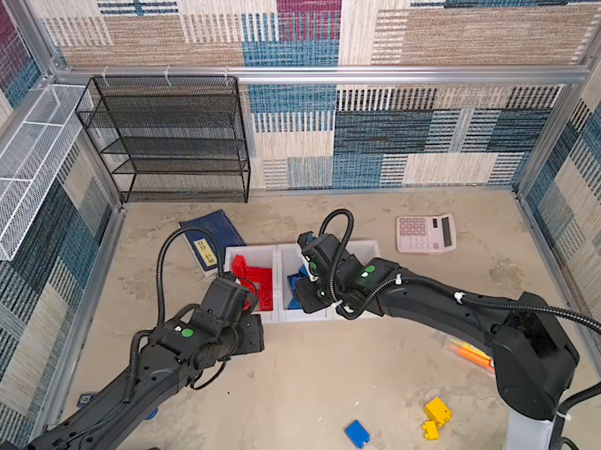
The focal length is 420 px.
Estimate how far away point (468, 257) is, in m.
1.087
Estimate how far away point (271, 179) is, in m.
1.227
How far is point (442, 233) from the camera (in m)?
1.089
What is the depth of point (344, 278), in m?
0.683
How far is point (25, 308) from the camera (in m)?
0.859
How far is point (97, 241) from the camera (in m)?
1.159
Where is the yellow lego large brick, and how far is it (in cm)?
(440, 414), 81.5 cm
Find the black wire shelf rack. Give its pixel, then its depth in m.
(162, 138), 1.114 m
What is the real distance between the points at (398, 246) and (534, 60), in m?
0.528
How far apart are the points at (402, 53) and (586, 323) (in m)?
0.712
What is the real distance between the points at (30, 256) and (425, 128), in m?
0.973
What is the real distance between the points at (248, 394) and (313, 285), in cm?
28.0
